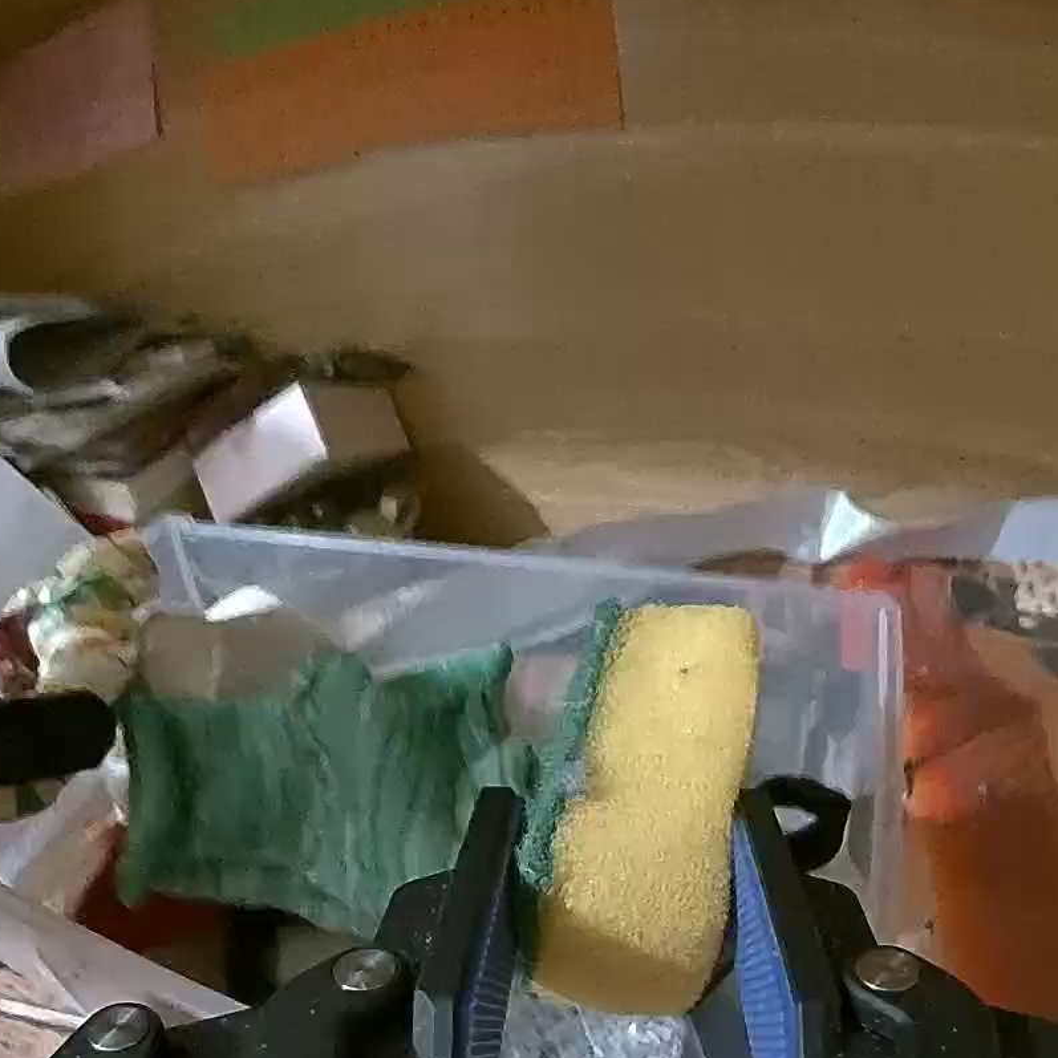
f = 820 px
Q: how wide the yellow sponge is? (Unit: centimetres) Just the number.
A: 2.3
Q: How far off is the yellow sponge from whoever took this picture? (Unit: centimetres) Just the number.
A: 10.1
